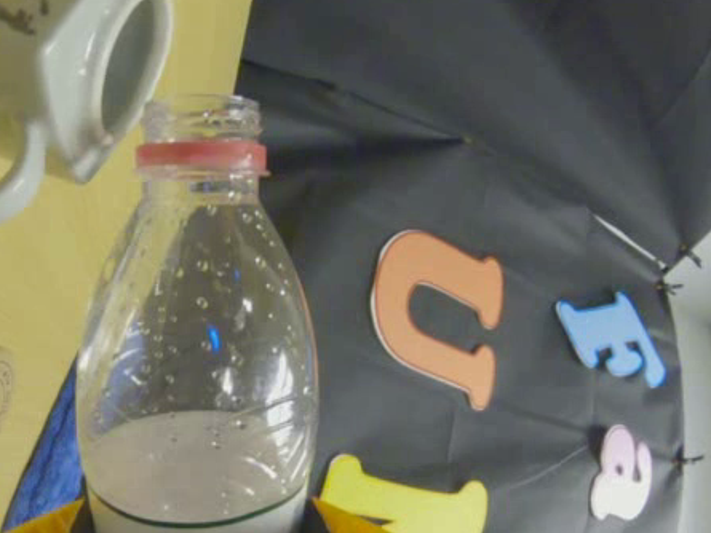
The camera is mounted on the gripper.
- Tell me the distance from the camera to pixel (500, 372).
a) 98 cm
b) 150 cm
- a
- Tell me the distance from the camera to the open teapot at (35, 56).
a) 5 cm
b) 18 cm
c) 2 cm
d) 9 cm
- d
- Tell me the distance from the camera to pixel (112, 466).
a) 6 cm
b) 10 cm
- b
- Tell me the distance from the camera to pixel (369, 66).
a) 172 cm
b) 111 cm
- b
